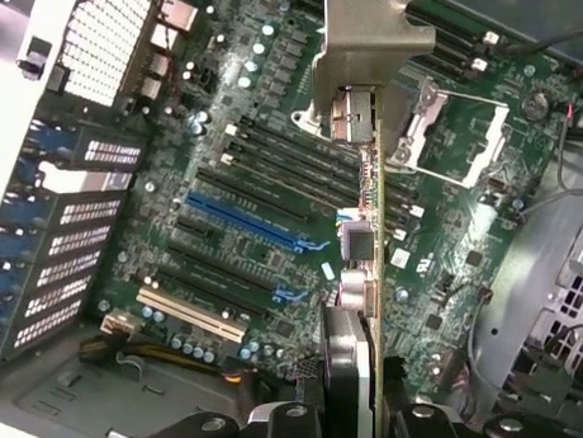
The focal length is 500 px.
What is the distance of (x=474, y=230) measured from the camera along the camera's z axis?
37.8 cm

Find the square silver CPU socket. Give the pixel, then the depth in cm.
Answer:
(451, 132), 37.4 cm

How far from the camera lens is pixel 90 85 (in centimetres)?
31.1

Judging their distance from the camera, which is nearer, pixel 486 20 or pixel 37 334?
pixel 37 334

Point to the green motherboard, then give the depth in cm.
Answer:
[474, 235], 37.9 cm

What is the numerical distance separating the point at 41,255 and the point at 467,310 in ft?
0.983

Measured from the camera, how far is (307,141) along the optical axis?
0.379 m

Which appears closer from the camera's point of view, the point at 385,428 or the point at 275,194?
the point at 385,428

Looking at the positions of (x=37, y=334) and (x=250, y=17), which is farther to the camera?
(x=250, y=17)

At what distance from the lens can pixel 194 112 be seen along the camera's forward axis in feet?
1.254

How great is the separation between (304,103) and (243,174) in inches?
2.78

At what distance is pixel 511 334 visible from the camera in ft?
1.305

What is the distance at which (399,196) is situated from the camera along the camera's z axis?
14.82 inches

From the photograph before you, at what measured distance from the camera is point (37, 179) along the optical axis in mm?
282

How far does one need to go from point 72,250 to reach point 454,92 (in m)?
0.292

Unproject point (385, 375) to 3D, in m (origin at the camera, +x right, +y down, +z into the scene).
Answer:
(0.026, 0.043, 0.136)

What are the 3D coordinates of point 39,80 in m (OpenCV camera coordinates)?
(-0.116, -0.064, 0.236)

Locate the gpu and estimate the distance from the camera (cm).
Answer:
(374, 248), 14.1 cm

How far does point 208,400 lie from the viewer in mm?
357

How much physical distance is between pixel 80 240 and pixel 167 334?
106 mm
